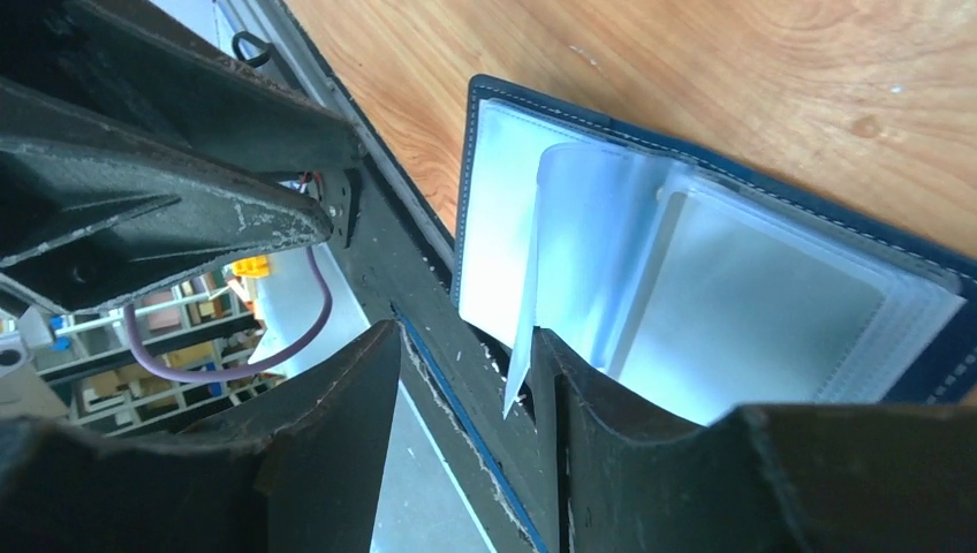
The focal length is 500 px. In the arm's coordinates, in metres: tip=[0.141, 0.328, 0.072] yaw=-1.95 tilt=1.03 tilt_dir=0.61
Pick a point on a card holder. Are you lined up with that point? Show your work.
Card holder: pixel (713, 279)
Going straight down, the gripper lands at: (543, 305)
Offset right in the picture ≈ 0.048 m
Offset up in the picture ≈ 0.021 m
Picture right, in the arm's axes = (cos(yaw), sin(yaw)) = (cos(-1.95), sin(-1.95)) = (-0.370, -0.929)
Picture up, in the arm's axes = (-sin(yaw), cos(yaw)) = (0.929, -0.370)
Move = offset right × picture right + offset up × picture up = 0.048 × (-0.370, -0.929) + 0.021 × (0.929, -0.370) = (0.002, -0.052) m
Target = tip + move = (0.141, 0.328) + (0.002, -0.052) = (0.143, 0.276) m
Length of the move = √(0.002² + (-0.052)²) = 0.052 m
Lined up (within 0.02 m)? 0.052 ≥ 0.02, so no
